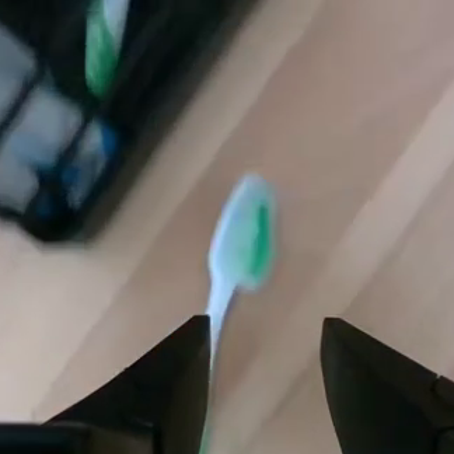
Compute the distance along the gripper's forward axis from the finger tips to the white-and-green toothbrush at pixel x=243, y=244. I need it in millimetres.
35 mm

